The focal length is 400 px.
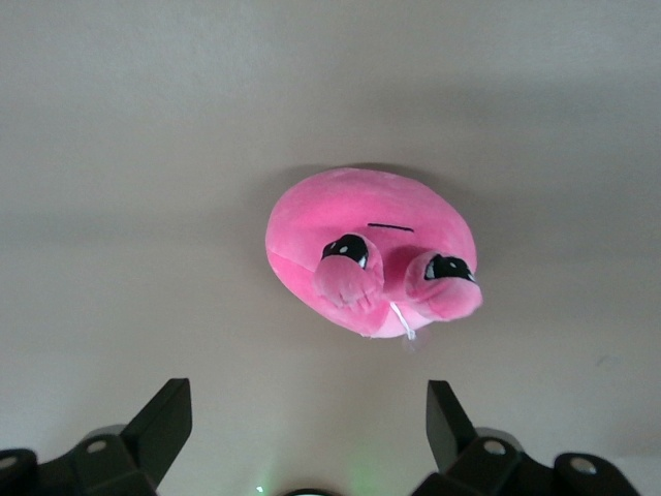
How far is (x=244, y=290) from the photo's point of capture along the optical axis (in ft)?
1.538

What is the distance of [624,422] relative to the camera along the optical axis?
0.551 metres

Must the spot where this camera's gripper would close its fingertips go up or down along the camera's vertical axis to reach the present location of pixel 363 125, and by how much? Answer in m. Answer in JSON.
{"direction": "up", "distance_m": 0.186}

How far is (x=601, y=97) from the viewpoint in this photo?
1.238 ft

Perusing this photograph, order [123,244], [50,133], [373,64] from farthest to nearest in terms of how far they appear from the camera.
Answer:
[123,244] → [50,133] → [373,64]

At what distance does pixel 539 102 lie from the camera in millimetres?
380

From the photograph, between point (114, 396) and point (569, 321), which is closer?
point (569, 321)

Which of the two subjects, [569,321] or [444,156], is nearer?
[444,156]

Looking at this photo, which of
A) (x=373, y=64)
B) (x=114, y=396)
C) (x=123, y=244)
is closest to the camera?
(x=373, y=64)

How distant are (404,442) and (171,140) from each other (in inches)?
19.61

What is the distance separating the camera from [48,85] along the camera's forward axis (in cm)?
37.6

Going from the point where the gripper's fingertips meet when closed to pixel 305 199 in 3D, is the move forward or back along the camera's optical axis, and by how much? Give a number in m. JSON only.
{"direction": "forward", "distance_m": 0.166}

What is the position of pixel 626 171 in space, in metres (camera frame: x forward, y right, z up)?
(0.406, 0.300, 0.083)

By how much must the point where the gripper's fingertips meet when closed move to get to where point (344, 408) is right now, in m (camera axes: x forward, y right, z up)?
(0.381, 0.025, -0.151)

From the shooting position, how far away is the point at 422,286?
0.260 m

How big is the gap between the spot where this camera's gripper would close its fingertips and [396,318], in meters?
0.167

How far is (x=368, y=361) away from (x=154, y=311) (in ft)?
0.889

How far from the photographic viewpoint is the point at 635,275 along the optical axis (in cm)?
45.7

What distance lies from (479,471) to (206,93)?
1.254 feet

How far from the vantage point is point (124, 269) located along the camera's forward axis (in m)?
0.458

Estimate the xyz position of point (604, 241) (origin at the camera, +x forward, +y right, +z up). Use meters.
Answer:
(0.439, 0.300, 0.012)

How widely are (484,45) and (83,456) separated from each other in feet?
1.330

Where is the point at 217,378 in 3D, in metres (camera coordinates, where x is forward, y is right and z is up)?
(0.525, -0.153, -0.166)

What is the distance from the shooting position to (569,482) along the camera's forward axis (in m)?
0.090

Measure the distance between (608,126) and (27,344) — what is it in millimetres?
711

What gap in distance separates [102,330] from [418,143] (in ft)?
1.430

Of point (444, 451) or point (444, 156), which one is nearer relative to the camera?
point (444, 451)
